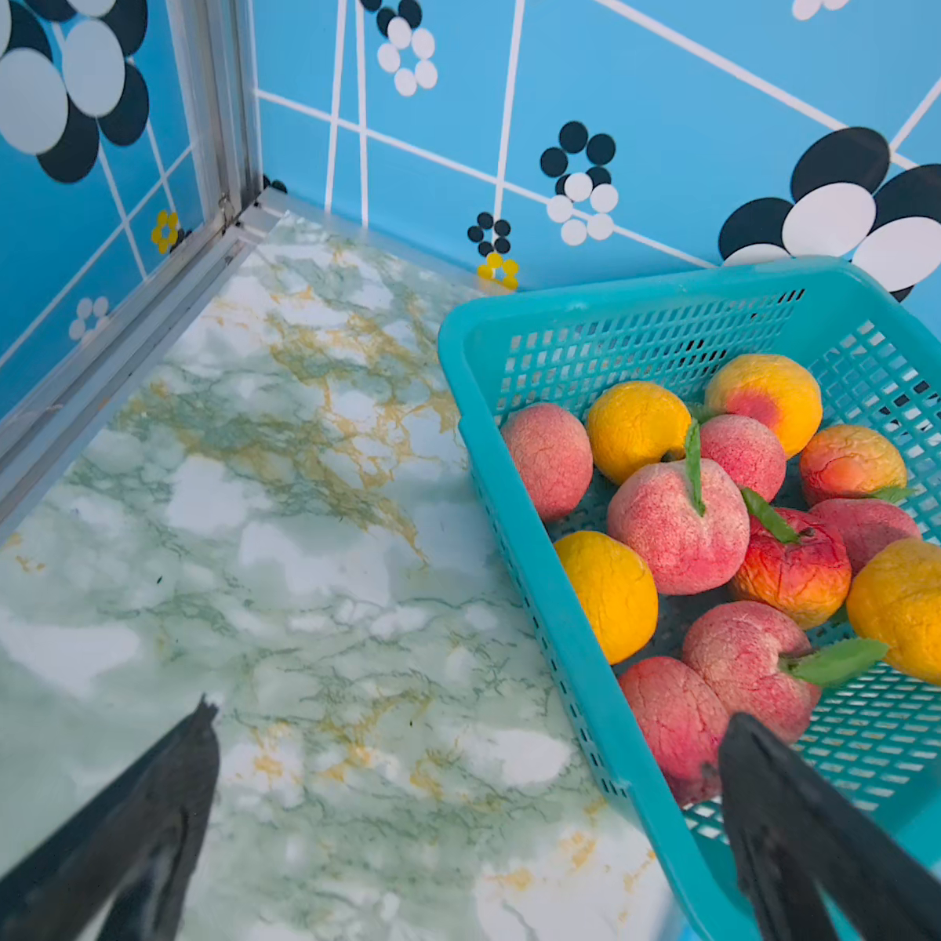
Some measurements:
How should the gripper move sideways to get away from the teal basket at x=924, y=753: to the left or to the right?
[A] left [B] right

A

So in this frame, is the gripper off to the left or the right of the large pink peach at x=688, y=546?
[A] right [B] left

B

Should the teal basket at x=924, y=753 go down or up in the frame in order to reach the large pink peach?
[A] down [B] up

B

would the gripper's fingertips end up short of the teal basket at x=924, y=753 after going 10 cm forward?
[A] Yes [B] No

B

